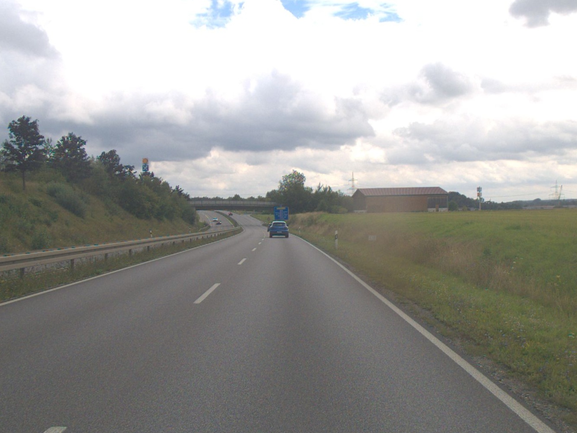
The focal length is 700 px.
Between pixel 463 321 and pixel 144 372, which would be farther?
pixel 463 321

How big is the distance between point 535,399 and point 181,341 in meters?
4.48

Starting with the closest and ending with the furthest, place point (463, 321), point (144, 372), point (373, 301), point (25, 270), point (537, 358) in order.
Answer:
point (144, 372), point (537, 358), point (463, 321), point (373, 301), point (25, 270)

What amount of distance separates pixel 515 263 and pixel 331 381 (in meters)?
15.2

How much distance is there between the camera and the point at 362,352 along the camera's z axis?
821 centimetres

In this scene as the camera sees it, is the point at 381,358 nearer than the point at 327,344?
Yes

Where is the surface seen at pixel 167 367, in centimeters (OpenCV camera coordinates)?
(-126, 150, 729)

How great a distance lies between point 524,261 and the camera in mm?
19967

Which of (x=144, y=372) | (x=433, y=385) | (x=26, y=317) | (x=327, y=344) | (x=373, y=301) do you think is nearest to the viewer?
(x=433, y=385)

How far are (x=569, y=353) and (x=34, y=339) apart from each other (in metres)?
6.74

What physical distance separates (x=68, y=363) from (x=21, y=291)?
29.3 feet

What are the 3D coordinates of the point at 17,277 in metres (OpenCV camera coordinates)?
(-6.31, 1.36, 16.38)

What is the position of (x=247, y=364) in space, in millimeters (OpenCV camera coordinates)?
(-437, 1496, 7423)

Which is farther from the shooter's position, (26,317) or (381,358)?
(26,317)

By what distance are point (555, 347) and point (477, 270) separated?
12010 millimetres

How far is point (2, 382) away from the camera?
263 inches

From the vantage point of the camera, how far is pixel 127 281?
59.1ft

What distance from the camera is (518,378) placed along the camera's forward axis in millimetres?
6970

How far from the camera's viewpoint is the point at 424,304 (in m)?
12.9

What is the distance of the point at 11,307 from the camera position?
12.7 meters

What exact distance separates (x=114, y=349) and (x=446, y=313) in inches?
223

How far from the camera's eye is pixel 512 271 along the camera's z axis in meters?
19.7

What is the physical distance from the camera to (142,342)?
8794mm
